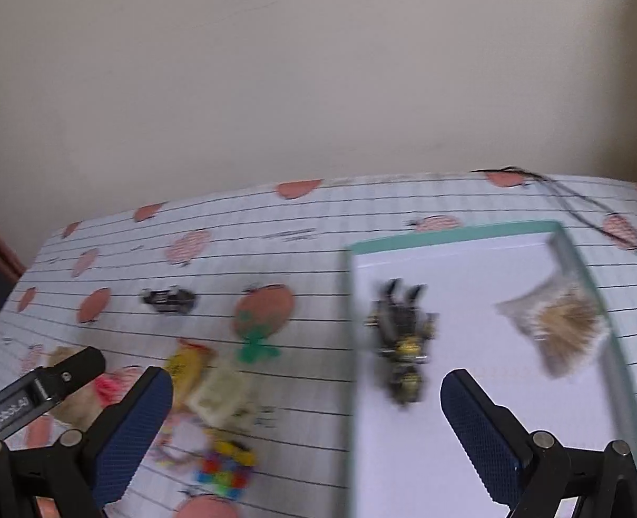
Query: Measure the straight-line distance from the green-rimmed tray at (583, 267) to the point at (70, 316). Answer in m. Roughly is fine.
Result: 0.67 m
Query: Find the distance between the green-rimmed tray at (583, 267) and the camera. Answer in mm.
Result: 228 mm
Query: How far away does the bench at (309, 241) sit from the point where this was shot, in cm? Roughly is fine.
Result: 37 cm
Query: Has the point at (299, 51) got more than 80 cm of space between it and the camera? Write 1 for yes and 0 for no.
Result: 0
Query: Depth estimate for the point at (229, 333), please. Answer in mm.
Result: 312 mm
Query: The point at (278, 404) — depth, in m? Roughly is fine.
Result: 0.25 m
